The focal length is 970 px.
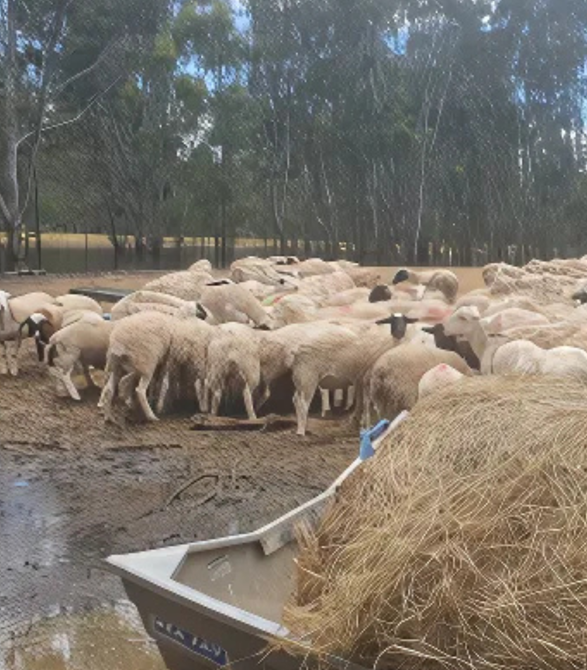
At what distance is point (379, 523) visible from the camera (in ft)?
10.3

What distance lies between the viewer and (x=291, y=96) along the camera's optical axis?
3457cm

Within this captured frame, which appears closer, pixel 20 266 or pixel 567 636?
pixel 567 636

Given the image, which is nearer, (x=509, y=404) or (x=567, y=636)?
(x=567, y=636)

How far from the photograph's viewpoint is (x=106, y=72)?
30.3m

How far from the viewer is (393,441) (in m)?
3.53

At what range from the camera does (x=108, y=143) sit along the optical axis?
3069cm

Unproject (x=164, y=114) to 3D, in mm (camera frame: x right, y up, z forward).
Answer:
(-4153, 7112, 31285)

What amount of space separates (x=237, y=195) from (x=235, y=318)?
873 inches

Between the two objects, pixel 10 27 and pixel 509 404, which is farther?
pixel 10 27

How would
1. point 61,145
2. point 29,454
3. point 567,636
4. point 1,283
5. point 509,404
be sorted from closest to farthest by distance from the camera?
point 567,636 < point 509,404 < point 29,454 < point 1,283 < point 61,145

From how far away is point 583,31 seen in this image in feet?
133

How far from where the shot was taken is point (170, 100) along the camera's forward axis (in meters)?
31.3

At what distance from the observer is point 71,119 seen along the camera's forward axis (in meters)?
29.9

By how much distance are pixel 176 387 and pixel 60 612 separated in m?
4.47

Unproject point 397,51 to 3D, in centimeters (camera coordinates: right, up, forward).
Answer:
(383, 1048, 3564)

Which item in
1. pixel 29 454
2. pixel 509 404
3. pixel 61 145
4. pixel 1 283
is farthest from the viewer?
pixel 61 145

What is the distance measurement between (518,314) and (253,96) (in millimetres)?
25899

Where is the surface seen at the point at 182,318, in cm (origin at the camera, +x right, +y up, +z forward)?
(-105, 15, 918)

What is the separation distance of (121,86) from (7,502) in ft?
86.2

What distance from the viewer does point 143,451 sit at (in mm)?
7404

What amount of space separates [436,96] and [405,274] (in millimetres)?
20140

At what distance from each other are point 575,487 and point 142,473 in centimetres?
428
